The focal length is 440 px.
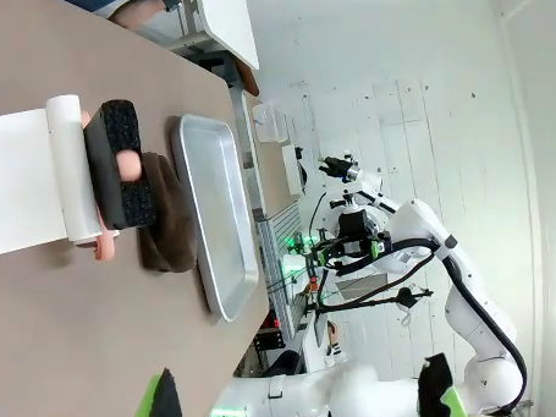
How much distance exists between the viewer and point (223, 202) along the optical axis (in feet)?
2.936

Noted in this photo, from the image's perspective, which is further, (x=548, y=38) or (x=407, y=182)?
(x=407, y=182)

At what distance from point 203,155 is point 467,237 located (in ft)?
10.667

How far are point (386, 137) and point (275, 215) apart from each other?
1745 millimetres

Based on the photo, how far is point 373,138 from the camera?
364.4 cm

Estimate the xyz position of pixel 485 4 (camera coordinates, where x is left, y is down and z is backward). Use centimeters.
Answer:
(-177.8, -176.0, -323.4)

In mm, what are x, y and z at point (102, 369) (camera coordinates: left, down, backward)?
(179, 163, -405)

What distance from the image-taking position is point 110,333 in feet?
1.431

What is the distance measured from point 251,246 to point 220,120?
11.38 inches

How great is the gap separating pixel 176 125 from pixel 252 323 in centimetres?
46.5

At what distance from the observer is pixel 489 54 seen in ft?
10.815

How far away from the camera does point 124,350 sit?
452mm

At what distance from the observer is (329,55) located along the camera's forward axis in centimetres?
363.4

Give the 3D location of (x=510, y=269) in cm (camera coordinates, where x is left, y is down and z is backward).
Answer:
(-202.2, 50.6, -346.8)

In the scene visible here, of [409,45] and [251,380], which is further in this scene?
[409,45]

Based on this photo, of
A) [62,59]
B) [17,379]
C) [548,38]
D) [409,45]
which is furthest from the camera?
[409,45]

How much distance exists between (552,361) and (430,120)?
2.298m

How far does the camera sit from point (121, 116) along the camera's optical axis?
0.856ft

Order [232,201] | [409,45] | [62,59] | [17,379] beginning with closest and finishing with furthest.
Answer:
[17,379], [62,59], [232,201], [409,45]

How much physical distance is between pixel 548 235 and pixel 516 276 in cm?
52.2

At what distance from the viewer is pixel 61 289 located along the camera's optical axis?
1.224ft

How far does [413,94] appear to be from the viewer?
3513 mm

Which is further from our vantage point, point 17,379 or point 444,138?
point 444,138
